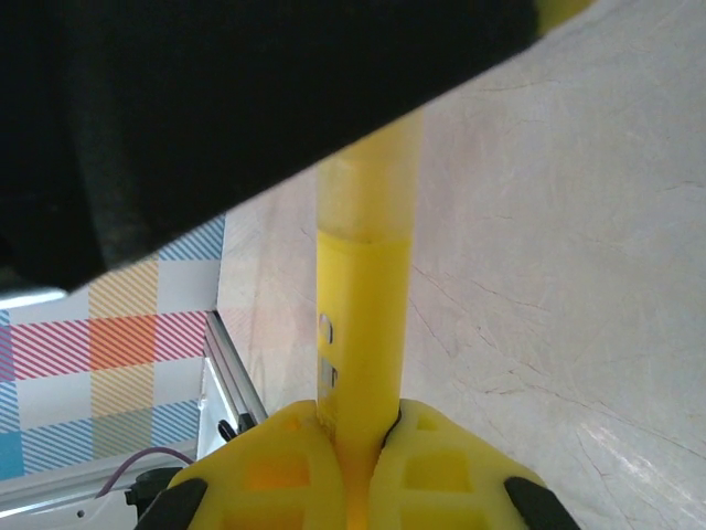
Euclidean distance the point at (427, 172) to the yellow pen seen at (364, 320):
0.182 m
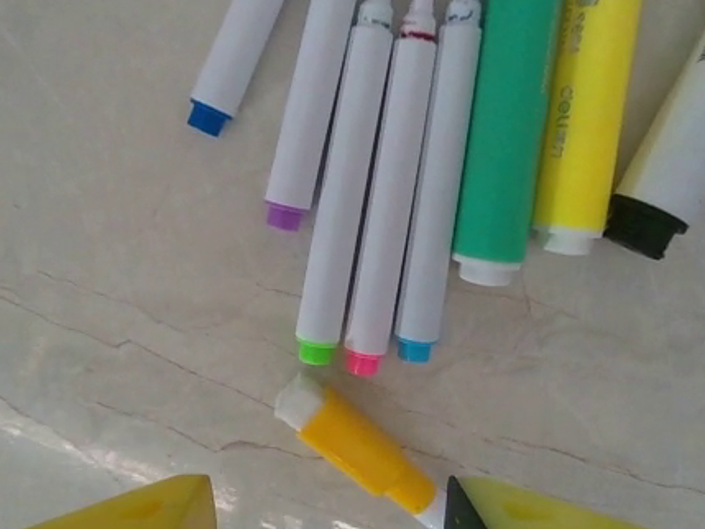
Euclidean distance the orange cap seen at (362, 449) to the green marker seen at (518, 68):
0.089 m
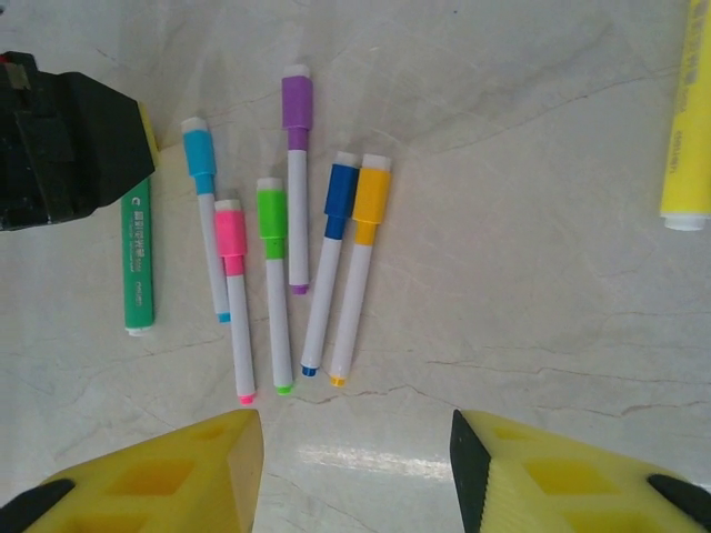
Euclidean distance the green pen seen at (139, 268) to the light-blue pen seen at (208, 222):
0.060 m
